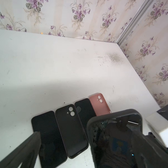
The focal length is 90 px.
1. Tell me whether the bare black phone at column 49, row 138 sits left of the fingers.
yep
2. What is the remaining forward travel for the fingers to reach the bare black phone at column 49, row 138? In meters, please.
0.12 meters
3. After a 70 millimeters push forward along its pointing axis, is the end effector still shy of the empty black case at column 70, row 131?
yep
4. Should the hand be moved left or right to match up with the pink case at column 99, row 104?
right
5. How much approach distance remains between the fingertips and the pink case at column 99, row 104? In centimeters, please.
27 centimeters
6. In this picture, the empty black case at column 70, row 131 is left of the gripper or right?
left
